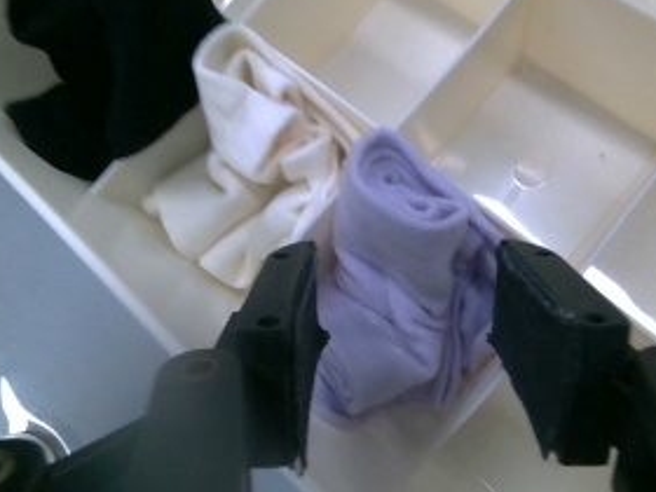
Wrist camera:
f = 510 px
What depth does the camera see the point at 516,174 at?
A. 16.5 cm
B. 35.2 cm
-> A
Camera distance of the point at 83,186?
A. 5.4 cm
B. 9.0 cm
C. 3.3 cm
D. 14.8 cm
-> D
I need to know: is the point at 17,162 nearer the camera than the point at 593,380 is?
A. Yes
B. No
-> B
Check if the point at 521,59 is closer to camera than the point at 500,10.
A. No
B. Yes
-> A
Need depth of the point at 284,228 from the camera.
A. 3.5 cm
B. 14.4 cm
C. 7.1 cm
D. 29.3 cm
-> B
